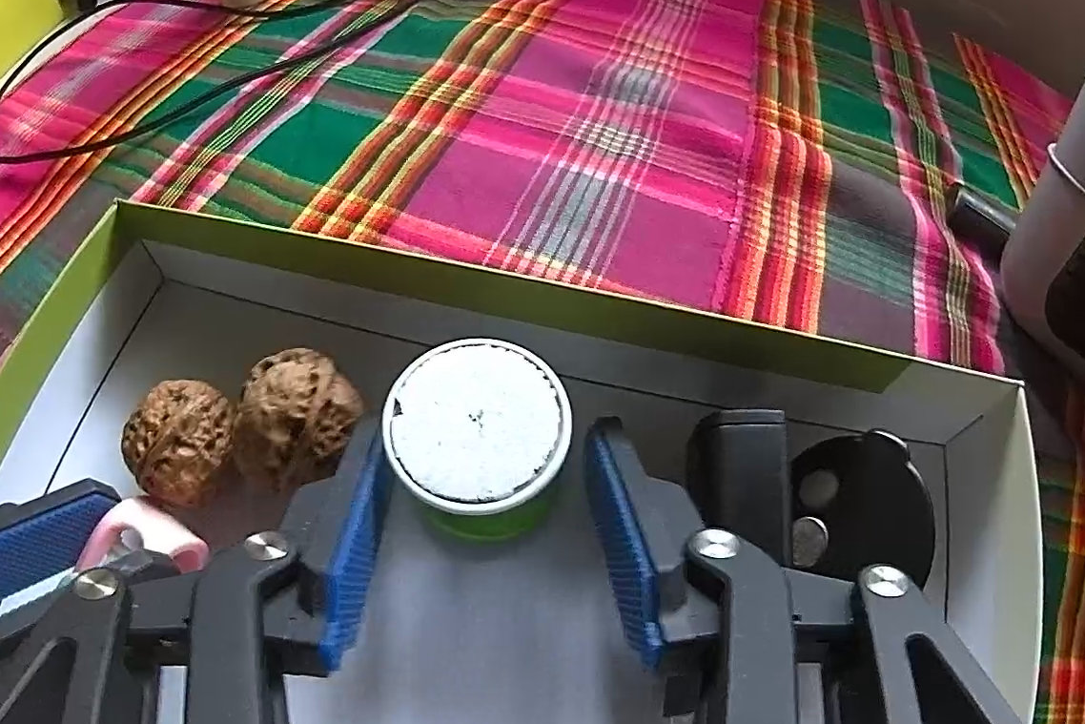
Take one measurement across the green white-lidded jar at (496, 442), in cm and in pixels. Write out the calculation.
Real size ≈ 3.4 cm
Edge pixels: (384, 405), (562, 465)
Apparent size = sqrt((562 - 384)^2 + (465 - 405)^2) = 188 px
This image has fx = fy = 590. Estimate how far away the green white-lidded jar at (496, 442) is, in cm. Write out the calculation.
Depth = focal length * real size / apparent size = 590 * 3.4 / 188 = 10.7 cm
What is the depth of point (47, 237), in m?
0.183
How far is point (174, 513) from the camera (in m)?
0.120
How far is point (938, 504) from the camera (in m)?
0.111
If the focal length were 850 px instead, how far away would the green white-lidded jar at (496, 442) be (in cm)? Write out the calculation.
Depth = focal length * real size / apparent size = 850 * 3.4 / 188 = 15.4 cm
